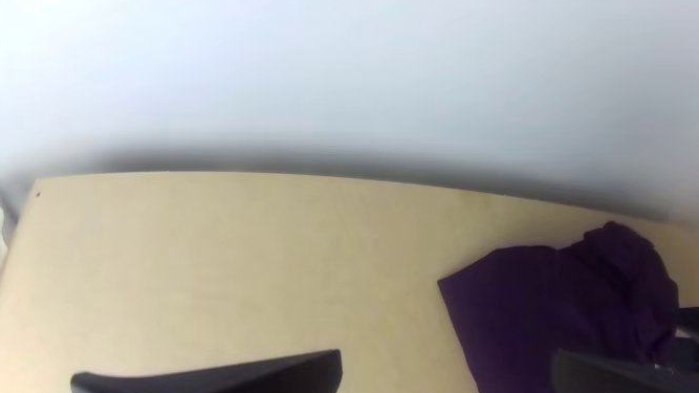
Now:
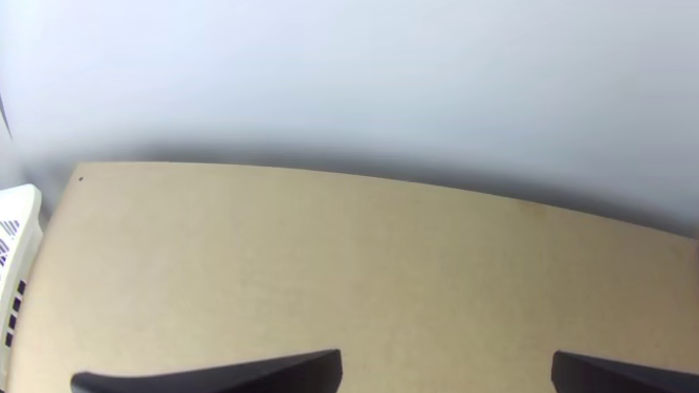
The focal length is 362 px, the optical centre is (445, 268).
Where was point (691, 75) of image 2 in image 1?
[654, 52]
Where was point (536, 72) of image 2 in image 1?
[479, 55]
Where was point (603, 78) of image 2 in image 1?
[554, 57]
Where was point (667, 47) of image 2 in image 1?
[624, 22]
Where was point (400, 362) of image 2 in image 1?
hidden
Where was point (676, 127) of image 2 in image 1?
[641, 107]
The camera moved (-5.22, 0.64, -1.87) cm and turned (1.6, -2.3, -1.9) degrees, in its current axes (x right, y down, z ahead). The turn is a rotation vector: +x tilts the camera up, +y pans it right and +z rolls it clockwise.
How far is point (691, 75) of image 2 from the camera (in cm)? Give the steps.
Match in image 1: (654, 52)
Lens distortion: too large to triangulate
Estimated depth: about 39.3 cm
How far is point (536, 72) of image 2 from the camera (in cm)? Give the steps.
Match in image 1: (479, 55)
Lens distortion: too large to triangulate
Estimated depth: about 40.5 cm
